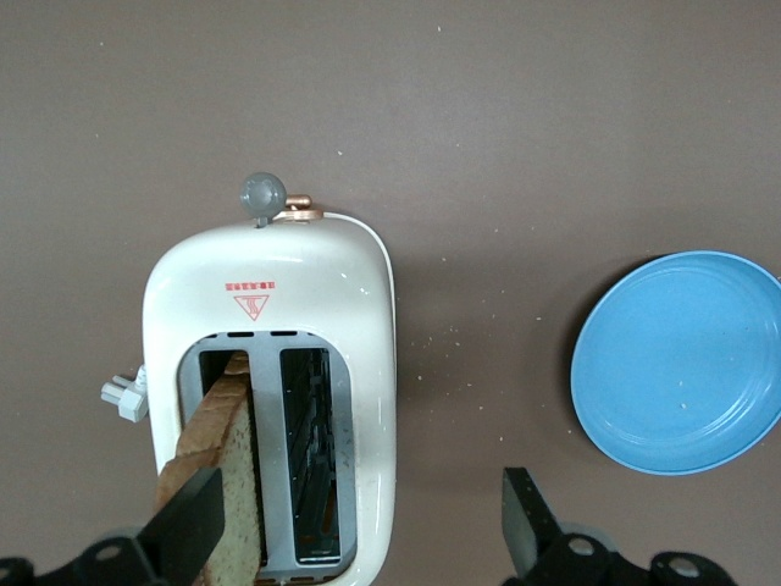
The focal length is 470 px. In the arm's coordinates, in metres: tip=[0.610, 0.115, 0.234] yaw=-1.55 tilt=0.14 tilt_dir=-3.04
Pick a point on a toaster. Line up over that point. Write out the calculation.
Toaster: at (270, 293)
Going straight down, the gripper lands at: (372, 383)
Gap right in the picture ≈ -0.048 m
Gap up in the picture ≈ 0.049 m
Picture right, in the arm's axes = (cos(yaw), sin(yaw)) = (cos(-1.55), sin(-1.55)) = (0.021, -1.000)
Picture up, in the arm's axes = (-sin(yaw), cos(yaw)) = (1.000, 0.021)
Move = gap right × picture right + gap up × picture up = -0.048 × (0.021, -1.000) + 0.049 × (1.000, 0.021) = (0.048, 0.049) m
New position = tip + move = (0.610, 0.115) + (0.048, 0.049) = (0.658, 0.164) m
Distance to move = √(0.048² + 0.049²) = 0.069 m
Lined up before the move (within 0.02 m)? 0.069 ≥ 0.02, so no
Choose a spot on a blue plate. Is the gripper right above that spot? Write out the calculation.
Blue plate: at (683, 361)
Going straight down, the gripper lands at: (372, 383)
Gap right in the picture ≈ 0.268 m
Gap up in the picture ≈ -0.057 m (measured parallel to the ground, though from here the point appears above the landing spot)
Picture right, in the arm's axes = (cos(yaw), sin(yaw)) = (cos(-1.55), sin(-1.55)) = (0.021, -1.000)
Picture up, in the arm's axes = (-sin(yaw), cos(yaw)) = (1.000, 0.021)
Move = gap right × picture right + gap up × picture up = 0.268 × (0.021, -1.000) + (-0.057) × (1.000, 0.021) = (-0.051, -0.269) m
New position = tip + move = (0.610, 0.115) + (-0.051, -0.269) = (0.559, -0.154) m
Distance to move = √((-0.051)² + (-0.269)²) = 0.274 m
Lined up (within 0.02 m)? 0.274 ≥ 0.02, so no
